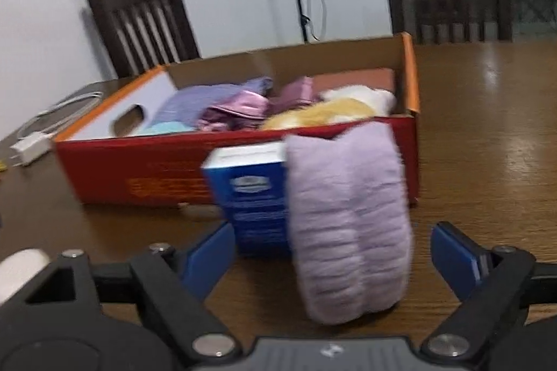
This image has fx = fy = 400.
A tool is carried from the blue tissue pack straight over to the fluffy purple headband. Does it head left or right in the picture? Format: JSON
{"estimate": "right"}
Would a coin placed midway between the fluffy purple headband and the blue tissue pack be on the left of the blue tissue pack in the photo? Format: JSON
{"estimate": "no"}
